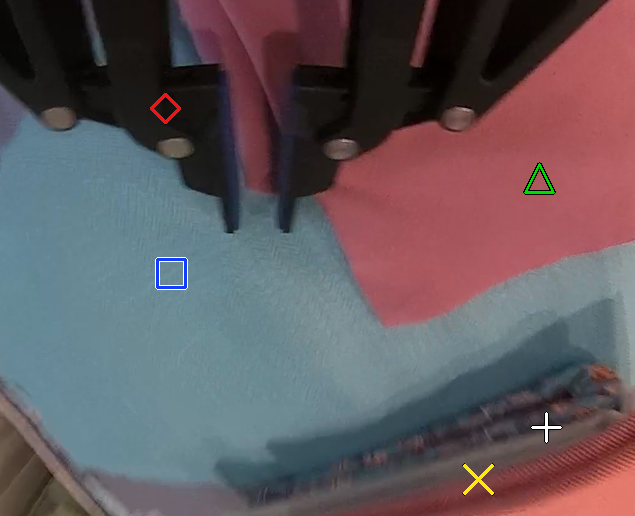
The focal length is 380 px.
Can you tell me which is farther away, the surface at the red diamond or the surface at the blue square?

The surface at the blue square.

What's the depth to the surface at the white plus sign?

About 12.5 cm.

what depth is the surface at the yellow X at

About 12.6 cm.

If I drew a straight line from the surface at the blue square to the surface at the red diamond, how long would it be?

About 9.7 cm.

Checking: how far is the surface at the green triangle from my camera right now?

About 10.7 cm.

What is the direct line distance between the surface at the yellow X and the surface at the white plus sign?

About 3.6 cm.

